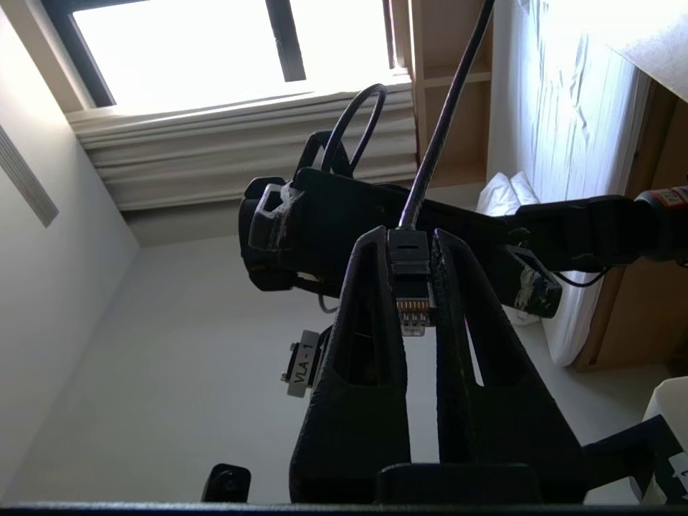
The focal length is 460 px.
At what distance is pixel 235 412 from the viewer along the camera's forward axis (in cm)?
174.1

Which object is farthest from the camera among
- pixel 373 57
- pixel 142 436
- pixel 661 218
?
pixel 373 57

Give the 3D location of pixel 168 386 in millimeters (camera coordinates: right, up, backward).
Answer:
(-706, -517, -1900)

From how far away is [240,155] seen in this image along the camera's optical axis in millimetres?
2417

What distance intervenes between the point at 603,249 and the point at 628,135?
73.8cm

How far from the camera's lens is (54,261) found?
6.820 feet

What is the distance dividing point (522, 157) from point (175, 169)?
5.647 feet

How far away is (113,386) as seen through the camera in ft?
6.412

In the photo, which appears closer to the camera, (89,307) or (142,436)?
(142,436)

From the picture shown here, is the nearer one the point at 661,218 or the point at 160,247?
the point at 661,218

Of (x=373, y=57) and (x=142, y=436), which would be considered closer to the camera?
(x=142, y=436)

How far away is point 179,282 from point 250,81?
1.113m

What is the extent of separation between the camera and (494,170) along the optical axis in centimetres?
236.9

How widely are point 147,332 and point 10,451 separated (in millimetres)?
646

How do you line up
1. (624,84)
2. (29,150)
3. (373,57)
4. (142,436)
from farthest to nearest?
(373,57) > (29,150) > (142,436) > (624,84)

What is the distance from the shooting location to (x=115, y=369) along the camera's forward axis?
2027mm

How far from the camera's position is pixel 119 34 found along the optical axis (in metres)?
2.365

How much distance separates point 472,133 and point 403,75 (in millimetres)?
462

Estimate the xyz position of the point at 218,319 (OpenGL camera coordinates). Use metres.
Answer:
(-0.572, -0.280, -2.157)

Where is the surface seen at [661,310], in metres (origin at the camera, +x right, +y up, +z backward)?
(1.052, -0.175, -1.471)

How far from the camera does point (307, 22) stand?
7.563 feet

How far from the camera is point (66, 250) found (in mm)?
2154

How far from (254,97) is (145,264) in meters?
1.091
